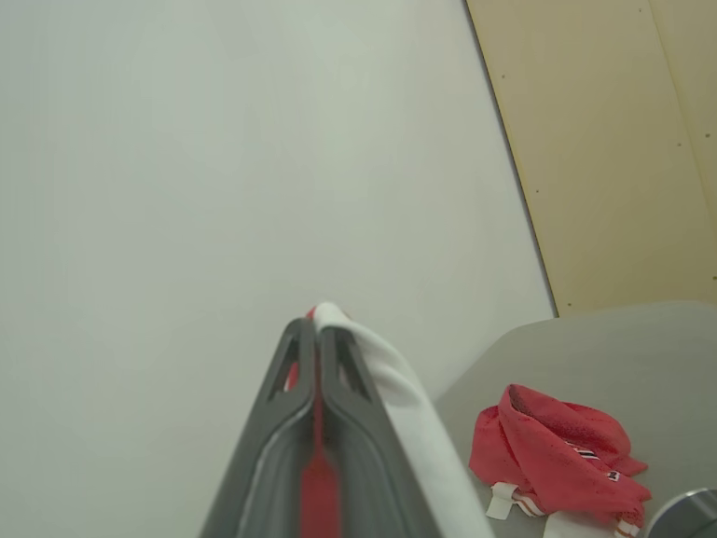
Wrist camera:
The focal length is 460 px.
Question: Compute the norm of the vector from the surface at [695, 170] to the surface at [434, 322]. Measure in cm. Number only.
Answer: 88.0

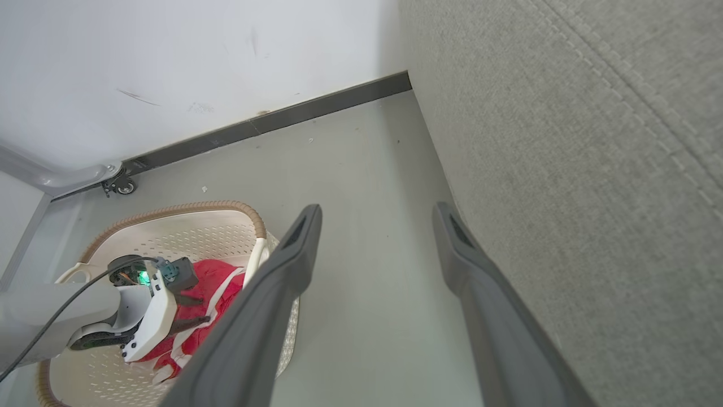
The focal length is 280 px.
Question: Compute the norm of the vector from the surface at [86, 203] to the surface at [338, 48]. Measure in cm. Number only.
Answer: 68.2

